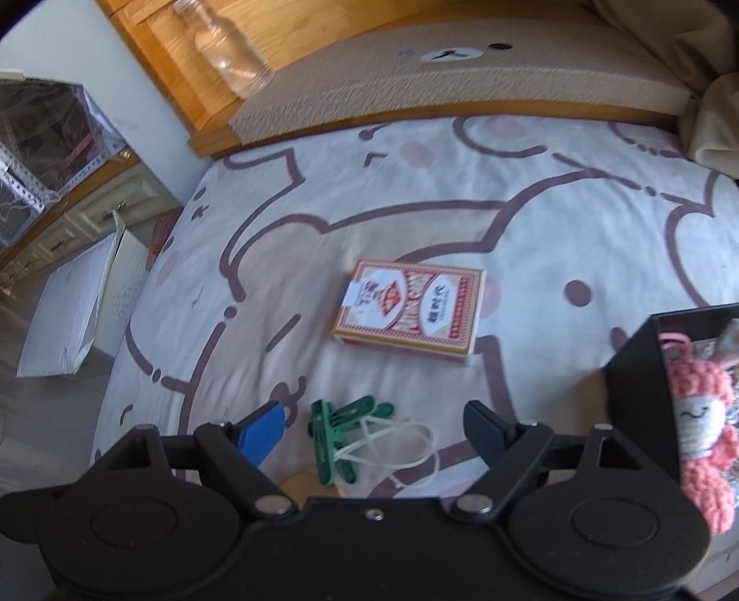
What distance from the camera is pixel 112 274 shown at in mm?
501

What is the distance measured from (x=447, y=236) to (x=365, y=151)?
15.3 cm

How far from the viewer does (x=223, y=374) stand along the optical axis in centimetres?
24.8

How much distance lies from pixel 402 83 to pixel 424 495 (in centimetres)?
35.7

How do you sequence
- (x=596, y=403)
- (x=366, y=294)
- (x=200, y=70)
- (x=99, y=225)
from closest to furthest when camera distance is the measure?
(x=596, y=403) → (x=366, y=294) → (x=200, y=70) → (x=99, y=225)

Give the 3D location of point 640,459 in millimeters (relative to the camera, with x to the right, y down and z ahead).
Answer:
(66, 35, 62)

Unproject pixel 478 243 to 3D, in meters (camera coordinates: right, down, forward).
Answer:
(0.074, -0.055, 0.240)

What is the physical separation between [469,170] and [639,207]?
158 mm

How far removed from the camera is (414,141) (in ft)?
1.042

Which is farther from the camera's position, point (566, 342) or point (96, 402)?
point (96, 402)

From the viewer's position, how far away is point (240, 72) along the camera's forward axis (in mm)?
341

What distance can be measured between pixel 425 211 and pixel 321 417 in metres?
0.179

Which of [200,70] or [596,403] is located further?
[200,70]

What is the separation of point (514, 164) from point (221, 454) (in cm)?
30.8

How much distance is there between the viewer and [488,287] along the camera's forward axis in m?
0.222

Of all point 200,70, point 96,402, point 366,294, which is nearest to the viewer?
point 366,294

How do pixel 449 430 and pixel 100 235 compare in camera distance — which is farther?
pixel 100 235

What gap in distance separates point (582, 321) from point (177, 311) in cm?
34.6

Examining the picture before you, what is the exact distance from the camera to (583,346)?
18.6 centimetres

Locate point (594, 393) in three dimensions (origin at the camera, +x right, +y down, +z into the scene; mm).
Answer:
(129, 44, 171)

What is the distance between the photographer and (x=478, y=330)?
210 millimetres

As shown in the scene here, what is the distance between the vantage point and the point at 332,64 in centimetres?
34.6

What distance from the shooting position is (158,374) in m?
0.270
